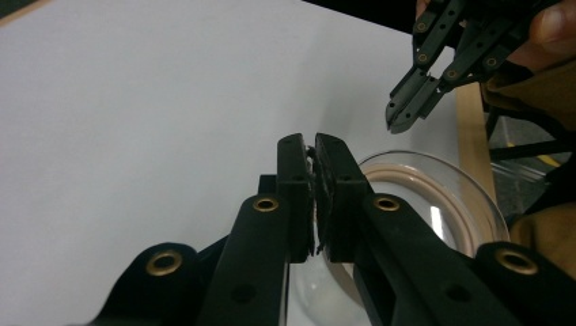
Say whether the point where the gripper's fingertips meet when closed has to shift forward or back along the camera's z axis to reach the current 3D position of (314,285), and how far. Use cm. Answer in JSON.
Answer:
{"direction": "forward", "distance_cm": 10.0}

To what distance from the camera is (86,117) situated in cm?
26.1

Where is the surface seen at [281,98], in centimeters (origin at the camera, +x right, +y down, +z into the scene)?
(-0.7, -7.0, 32.1)

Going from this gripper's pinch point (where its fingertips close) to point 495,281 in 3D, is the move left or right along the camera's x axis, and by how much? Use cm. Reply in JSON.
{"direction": "right", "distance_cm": 2.9}

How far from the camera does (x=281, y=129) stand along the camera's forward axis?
295 millimetres

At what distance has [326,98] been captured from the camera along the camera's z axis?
334 millimetres

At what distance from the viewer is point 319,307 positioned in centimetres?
20.4

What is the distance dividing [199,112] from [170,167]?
0.227ft

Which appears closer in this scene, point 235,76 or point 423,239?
point 423,239

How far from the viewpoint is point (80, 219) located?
0.685ft

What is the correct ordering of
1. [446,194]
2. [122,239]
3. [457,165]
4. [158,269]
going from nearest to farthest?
[158,269] < [446,194] < [122,239] < [457,165]

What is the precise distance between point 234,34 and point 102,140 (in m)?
0.212

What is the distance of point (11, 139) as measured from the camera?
23.6 cm

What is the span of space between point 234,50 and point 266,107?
10.2 cm

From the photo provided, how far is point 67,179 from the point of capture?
224 mm

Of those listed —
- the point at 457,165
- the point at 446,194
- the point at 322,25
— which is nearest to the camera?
the point at 446,194

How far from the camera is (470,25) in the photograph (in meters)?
0.188

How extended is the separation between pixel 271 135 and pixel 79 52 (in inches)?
8.80

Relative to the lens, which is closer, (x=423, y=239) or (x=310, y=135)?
(x=423, y=239)

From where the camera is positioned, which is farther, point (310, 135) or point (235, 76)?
point (235, 76)

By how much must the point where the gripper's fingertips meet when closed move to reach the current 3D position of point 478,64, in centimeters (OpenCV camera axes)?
(10.9, -6.3, 7.0)

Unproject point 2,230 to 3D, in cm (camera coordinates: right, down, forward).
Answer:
(-19.1, 4.5, 19.6)

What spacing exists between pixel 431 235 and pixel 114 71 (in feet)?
1.099

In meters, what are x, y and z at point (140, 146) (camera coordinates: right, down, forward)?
(-0.127, -0.015, 0.254)

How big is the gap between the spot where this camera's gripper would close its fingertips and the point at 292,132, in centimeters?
18.6

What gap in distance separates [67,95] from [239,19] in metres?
0.231

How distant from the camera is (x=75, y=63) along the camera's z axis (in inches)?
11.73
